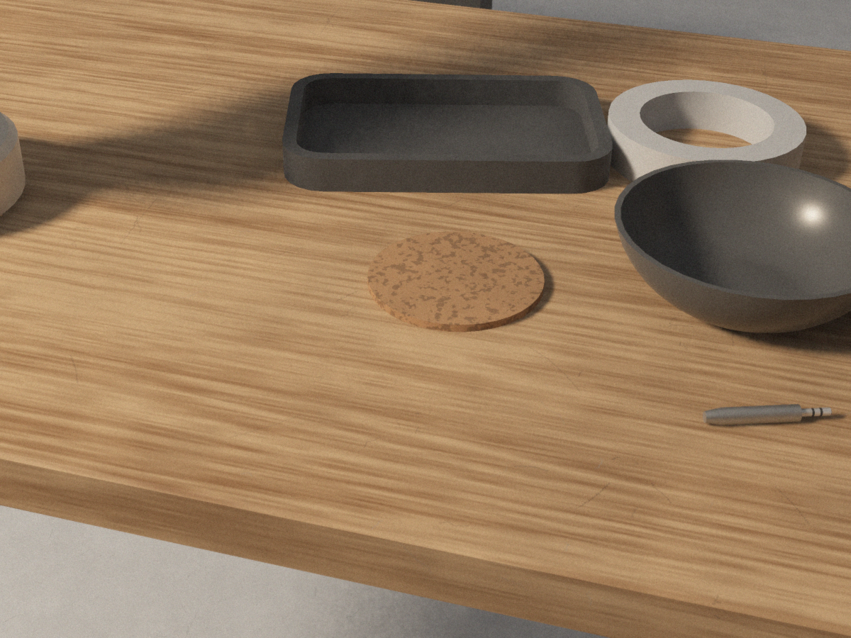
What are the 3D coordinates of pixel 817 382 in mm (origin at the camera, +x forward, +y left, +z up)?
(557, -172, -28)

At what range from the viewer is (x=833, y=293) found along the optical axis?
54.2 cm

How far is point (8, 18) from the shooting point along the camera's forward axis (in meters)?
0.90

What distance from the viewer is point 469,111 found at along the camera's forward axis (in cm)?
77.8

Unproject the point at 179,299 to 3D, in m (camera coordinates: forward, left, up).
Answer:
(0.602, 0.117, 0.009)

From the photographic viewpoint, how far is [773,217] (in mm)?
643

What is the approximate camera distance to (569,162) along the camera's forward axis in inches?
27.05

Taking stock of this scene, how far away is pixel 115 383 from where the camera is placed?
546 mm

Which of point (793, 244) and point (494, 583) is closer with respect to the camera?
point (494, 583)

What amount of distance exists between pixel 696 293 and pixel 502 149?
0.22m

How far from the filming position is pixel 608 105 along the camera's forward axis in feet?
2.62

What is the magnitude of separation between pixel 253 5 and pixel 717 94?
0.36 m

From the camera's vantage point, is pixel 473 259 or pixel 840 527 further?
pixel 473 259

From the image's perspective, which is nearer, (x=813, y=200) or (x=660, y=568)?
(x=660, y=568)

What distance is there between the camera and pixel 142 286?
0.61 metres

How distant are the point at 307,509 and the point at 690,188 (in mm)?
278

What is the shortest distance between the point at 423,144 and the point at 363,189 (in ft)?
0.21
